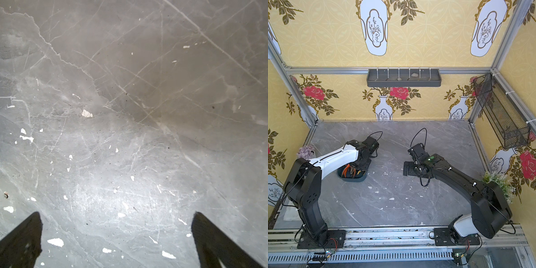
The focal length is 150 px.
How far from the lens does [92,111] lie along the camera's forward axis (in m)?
0.187

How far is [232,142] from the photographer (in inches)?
6.89

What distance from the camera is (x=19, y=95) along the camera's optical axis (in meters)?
0.195

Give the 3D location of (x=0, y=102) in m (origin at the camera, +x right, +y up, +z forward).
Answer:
(-0.199, 0.043, 0.199)

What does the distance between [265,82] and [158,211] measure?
169 mm

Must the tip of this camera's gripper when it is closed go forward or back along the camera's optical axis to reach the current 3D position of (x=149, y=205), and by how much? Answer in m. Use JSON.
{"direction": "forward", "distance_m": 0.095}

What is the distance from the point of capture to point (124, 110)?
183mm

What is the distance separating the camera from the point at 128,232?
0.637ft

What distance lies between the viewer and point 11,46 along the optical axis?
7.51 inches

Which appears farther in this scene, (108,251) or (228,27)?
(108,251)

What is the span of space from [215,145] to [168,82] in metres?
0.082

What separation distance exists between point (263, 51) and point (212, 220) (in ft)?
0.558

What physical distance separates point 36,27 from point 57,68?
0.060 m

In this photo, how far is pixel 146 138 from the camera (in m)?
0.183

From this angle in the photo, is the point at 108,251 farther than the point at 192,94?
Yes

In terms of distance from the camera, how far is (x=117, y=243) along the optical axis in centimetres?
19.7

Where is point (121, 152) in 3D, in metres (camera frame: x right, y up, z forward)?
(-0.016, -0.021, 0.187)

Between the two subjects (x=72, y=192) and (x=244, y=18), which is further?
(x=72, y=192)

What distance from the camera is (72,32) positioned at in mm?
182

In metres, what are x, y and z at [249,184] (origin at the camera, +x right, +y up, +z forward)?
(0.119, -0.050, 0.177)

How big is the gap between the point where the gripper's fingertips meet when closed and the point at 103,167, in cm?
10.1

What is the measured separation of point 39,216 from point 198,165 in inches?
6.30

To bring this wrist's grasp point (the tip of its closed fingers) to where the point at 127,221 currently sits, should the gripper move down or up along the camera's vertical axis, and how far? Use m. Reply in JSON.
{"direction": "down", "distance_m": 0.053}

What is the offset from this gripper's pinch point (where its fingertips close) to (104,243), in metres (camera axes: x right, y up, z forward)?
(-0.028, -0.086, 0.105)

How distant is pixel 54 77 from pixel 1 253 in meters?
0.183
